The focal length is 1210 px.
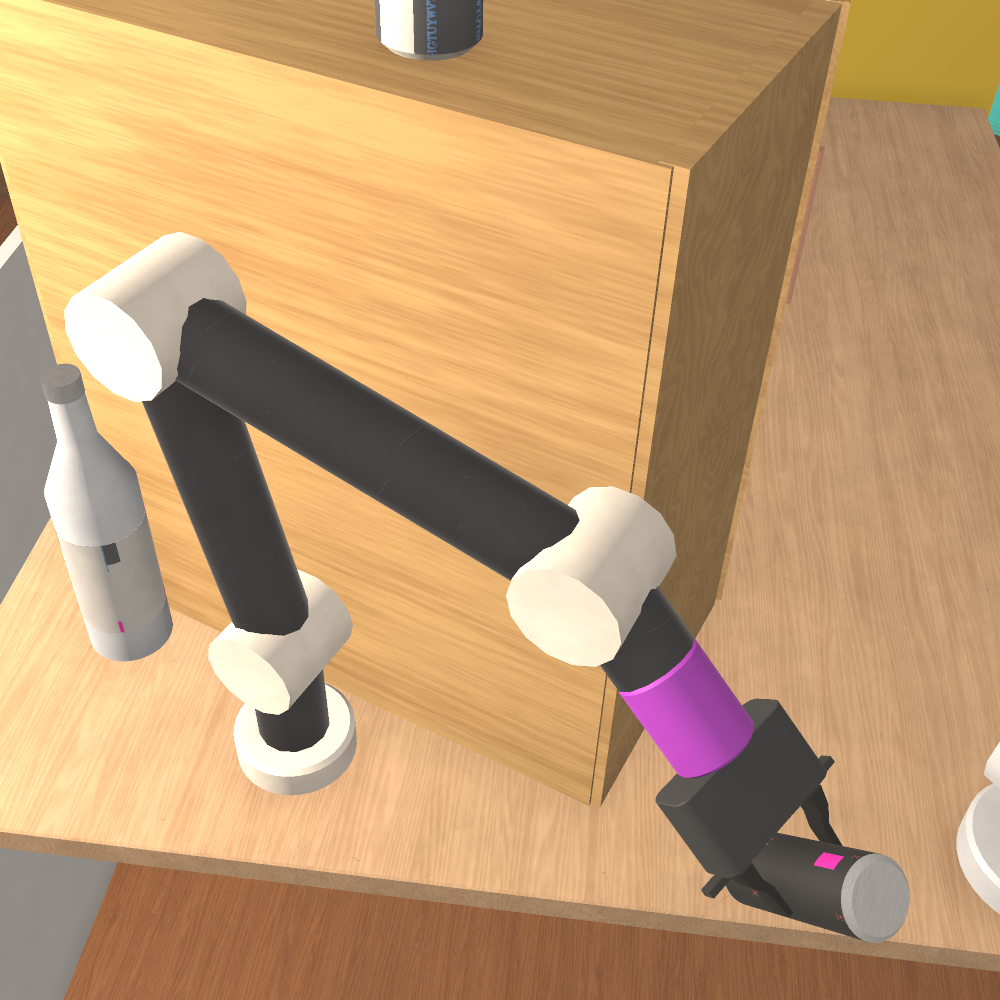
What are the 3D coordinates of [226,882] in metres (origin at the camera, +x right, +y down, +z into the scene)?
(-0.431, 0.603, 1.905)

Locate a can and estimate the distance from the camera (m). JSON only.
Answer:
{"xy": [832, 887], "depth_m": 0.742}

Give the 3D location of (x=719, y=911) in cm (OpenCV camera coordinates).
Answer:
(17.2, 32.3, 94.7)

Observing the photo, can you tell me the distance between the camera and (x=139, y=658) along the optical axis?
3.669 feet

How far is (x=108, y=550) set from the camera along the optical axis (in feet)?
3.35

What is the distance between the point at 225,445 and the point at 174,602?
384 millimetres

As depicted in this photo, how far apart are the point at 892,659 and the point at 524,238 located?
0.65m

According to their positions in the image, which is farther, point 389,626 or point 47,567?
point 47,567

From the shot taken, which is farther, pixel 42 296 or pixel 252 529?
pixel 42 296

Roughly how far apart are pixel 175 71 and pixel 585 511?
14.62 inches

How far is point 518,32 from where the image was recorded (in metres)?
0.74

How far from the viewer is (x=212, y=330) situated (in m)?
0.75

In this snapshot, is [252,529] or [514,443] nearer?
[514,443]

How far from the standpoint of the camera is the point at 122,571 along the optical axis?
1043mm

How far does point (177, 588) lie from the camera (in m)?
1.14

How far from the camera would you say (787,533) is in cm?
126.1

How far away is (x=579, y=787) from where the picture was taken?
3.295ft

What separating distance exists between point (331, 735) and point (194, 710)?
5.65 inches
